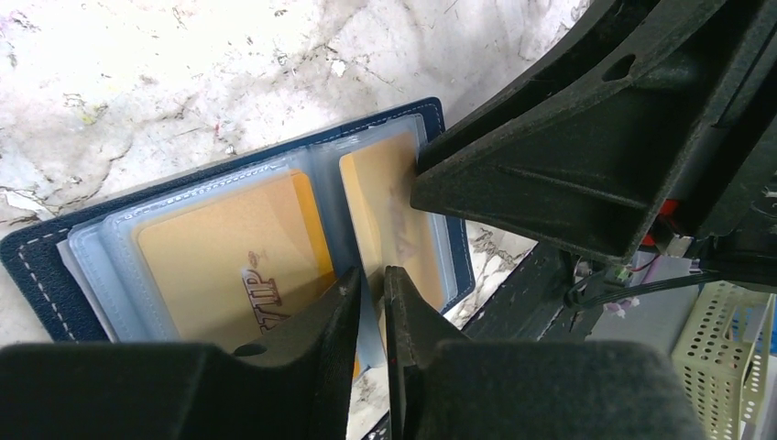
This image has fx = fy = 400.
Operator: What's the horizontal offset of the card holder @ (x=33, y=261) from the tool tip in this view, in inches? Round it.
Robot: left: 3 inches
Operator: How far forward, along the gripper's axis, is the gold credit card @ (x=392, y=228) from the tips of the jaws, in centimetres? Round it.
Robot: 2 centimetres
